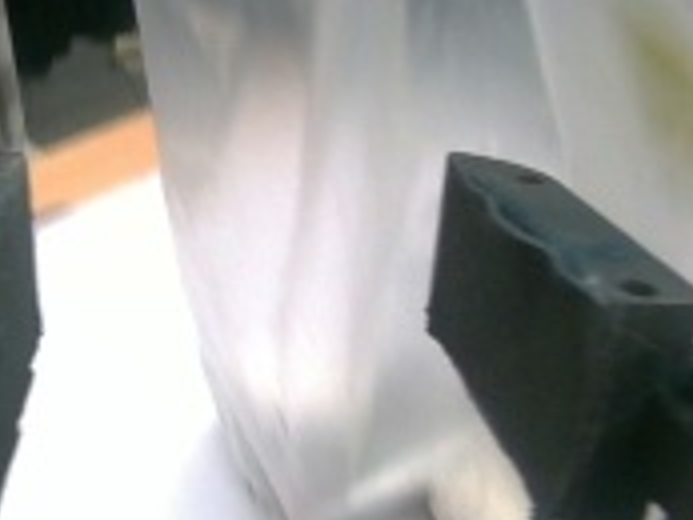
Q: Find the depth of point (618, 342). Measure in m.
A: Approx. 0.09 m
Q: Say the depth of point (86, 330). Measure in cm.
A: Approx. 39 cm
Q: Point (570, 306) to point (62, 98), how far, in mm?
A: Approx. 1991 mm
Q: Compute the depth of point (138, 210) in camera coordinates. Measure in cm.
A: Approx. 47 cm
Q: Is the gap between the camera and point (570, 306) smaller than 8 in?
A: Yes
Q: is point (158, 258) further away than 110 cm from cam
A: No
